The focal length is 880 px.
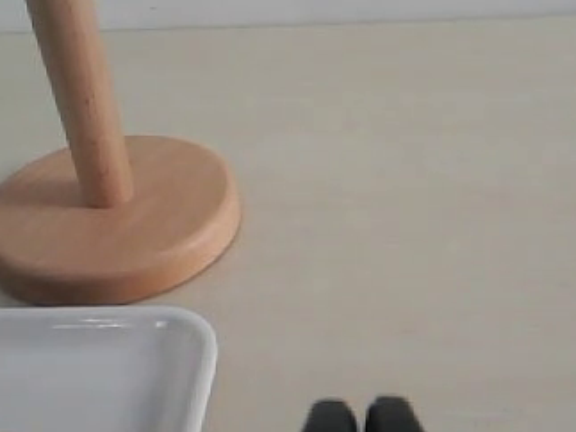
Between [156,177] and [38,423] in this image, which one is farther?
[156,177]

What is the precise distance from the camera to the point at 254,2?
0.658 meters

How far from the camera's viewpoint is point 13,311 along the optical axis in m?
0.404

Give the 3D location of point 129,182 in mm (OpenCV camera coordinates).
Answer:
(-79, -16, 451)

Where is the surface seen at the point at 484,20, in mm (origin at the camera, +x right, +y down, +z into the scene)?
(146, -146, 647)

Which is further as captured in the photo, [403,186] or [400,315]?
[403,186]

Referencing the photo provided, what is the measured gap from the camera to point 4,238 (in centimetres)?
43.4

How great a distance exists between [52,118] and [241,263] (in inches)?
8.24

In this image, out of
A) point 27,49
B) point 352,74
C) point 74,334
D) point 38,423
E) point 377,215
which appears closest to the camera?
point 38,423

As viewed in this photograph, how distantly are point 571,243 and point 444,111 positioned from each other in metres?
0.152

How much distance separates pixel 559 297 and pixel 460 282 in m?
0.044

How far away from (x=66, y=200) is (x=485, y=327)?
0.718ft

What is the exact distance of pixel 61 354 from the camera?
38.8 centimetres

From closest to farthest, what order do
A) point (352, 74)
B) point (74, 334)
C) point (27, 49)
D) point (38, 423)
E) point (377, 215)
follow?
point (38, 423), point (74, 334), point (377, 215), point (352, 74), point (27, 49)

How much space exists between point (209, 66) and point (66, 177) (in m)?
0.177

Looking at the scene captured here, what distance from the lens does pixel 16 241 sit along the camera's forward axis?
0.430 meters

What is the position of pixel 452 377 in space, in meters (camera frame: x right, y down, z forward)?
(0.066, 0.065, 0.350)

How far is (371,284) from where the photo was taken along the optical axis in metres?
0.404

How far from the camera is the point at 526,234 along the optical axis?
0.423m

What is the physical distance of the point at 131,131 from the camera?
552 mm

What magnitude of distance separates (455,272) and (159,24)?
364 mm

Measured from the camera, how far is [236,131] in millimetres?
539

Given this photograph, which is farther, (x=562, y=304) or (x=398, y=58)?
(x=398, y=58)
